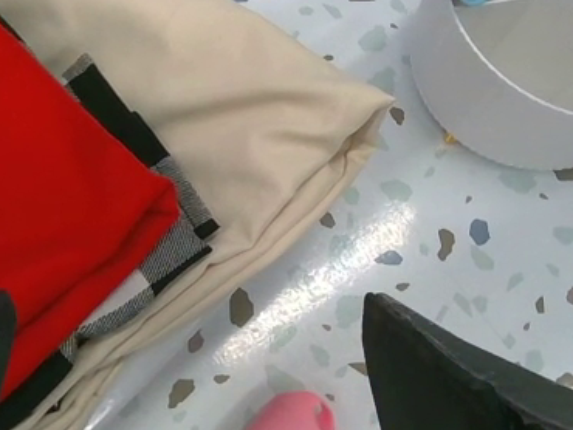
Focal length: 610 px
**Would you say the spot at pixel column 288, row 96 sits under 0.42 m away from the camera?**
yep

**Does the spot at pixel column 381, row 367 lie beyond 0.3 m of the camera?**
nope

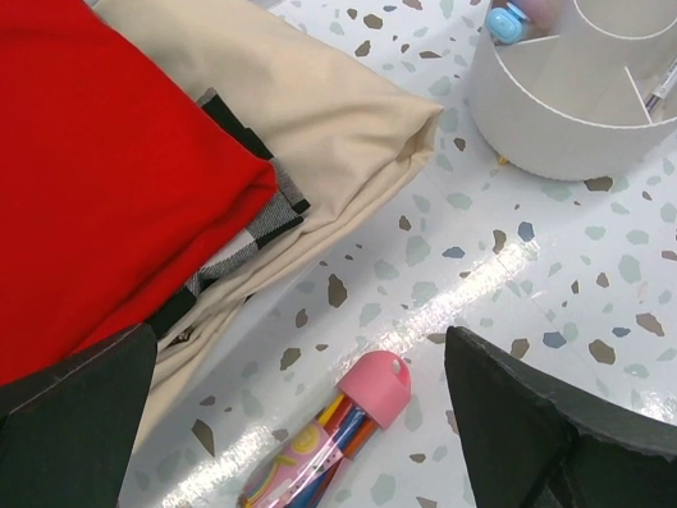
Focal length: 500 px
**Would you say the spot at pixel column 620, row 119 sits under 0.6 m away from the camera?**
yep

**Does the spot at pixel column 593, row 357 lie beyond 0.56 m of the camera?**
nope

